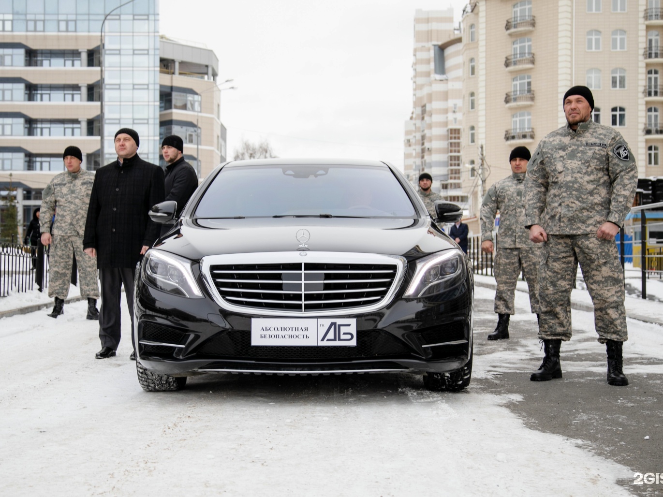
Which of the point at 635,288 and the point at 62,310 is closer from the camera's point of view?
the point at 62,310

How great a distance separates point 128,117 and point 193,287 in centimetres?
7319

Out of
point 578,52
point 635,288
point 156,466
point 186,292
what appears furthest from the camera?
point 578,52

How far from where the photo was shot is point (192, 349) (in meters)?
4.77

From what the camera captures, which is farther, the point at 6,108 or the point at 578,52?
the point at 6,108

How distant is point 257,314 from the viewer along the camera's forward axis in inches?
184

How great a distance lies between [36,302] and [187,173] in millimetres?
5211

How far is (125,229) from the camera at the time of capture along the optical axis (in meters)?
6.84

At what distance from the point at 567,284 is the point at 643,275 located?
782cm

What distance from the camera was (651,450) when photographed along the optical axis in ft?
12.5

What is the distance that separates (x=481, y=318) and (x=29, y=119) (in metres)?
76.9

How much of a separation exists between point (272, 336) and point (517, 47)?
56213 mm

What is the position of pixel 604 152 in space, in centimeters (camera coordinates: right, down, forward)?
(189, -67, 571)

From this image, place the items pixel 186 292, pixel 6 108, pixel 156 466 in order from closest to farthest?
pixel 156 466 → pixel 186 292 → pixel 6 108

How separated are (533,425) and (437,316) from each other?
2.75 ft

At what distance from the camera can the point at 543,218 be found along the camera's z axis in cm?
601

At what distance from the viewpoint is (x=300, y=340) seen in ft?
15.3

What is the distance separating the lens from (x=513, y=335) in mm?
8833

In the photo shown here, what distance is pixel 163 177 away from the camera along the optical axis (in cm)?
709

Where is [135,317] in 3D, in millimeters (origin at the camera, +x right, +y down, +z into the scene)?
(-1212, 427, 5099)

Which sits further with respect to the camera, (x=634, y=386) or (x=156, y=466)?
(x=634, y=386)

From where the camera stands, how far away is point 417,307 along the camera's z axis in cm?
473

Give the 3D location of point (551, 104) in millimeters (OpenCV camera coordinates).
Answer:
(14962, -9782, 55978)
